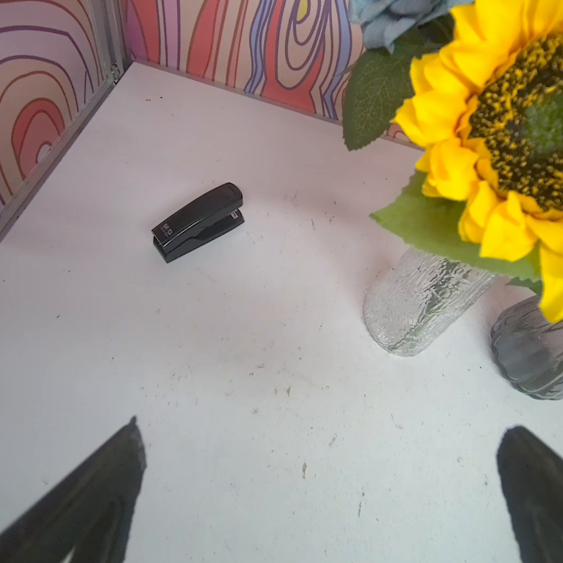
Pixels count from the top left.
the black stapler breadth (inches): 1.8
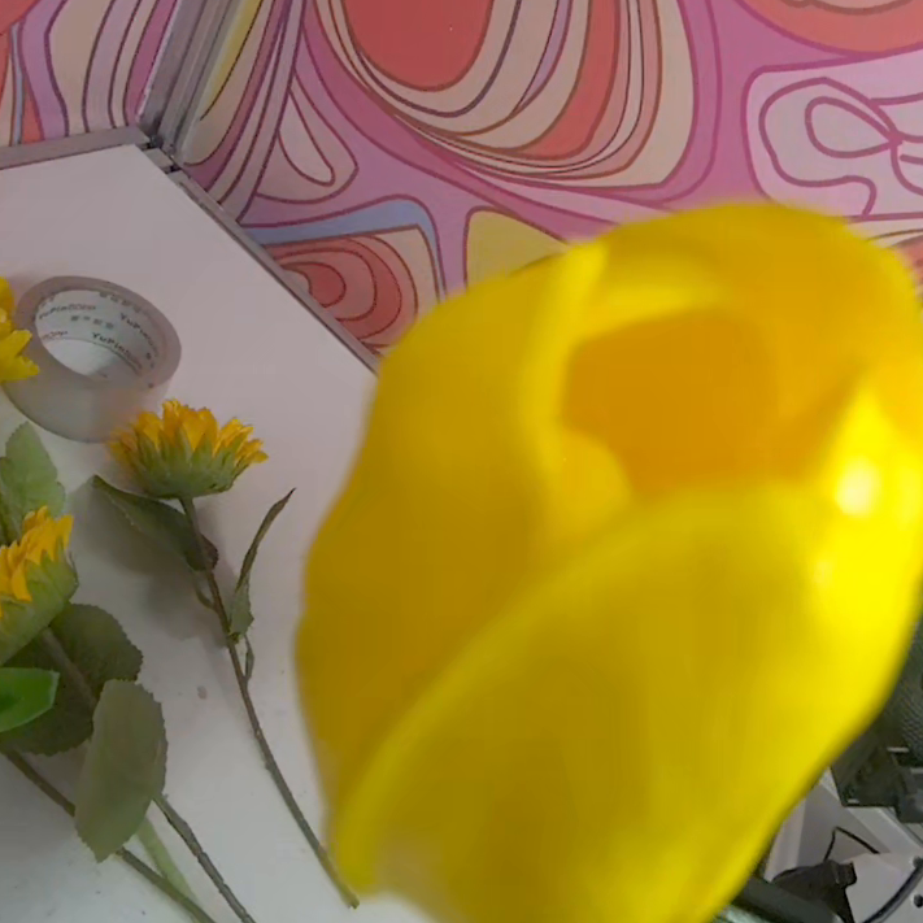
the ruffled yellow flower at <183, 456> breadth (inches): 2.6
